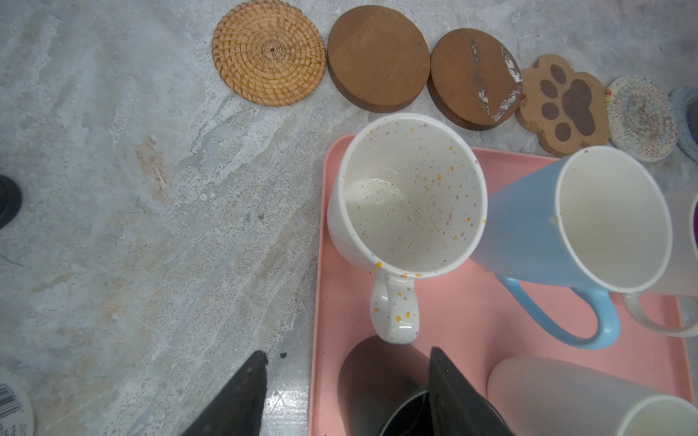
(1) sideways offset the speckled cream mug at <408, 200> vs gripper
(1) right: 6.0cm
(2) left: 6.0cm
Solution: (1) right: 6.0cm
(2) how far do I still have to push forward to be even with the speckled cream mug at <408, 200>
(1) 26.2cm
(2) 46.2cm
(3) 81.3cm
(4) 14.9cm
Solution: (4) 14.9cm
